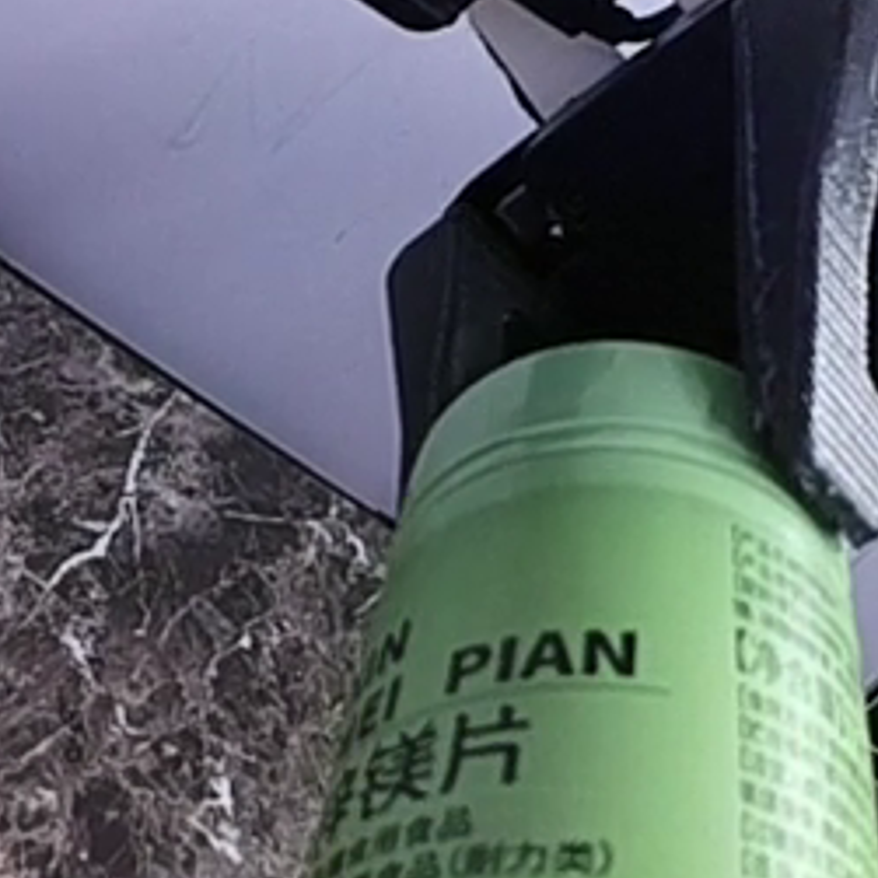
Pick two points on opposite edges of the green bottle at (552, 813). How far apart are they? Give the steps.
Real span ~ 4.3 cm
Edge pixels: (327, 813), (872, 813)
Apparent span = 872 - 327 = 545 px
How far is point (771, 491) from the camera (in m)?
0.11
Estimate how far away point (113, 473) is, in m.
0.60
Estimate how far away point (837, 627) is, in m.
0.10
